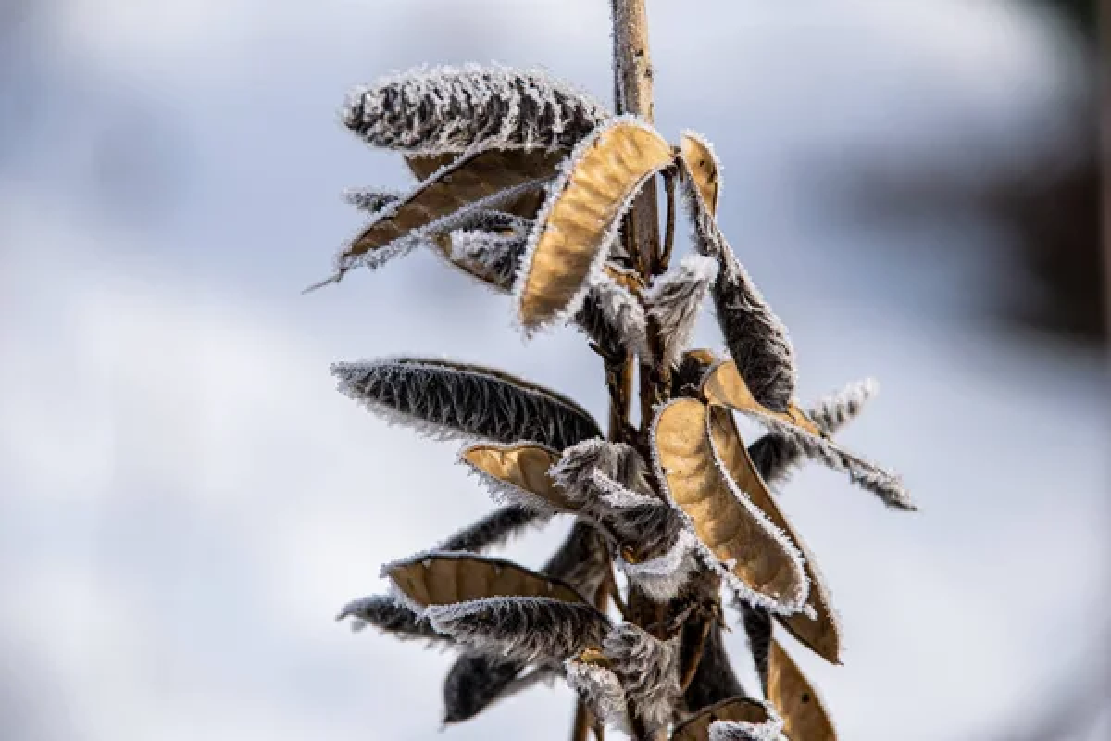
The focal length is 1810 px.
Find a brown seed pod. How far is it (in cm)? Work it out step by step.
Position in the image: (761, 497)
Edge pixels: (713, 406), (839, 662)
Size in the image = √((839 - 713)² + (662 - 406)²) = 285 px
Real size ≈ 4.0 cm
Distance from the camera = focal length · real size / size in the image = 1810 · 4.0 / 285 = 25.4 cm
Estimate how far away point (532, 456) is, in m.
0.25
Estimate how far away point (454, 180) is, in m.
0.26
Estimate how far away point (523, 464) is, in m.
0.25
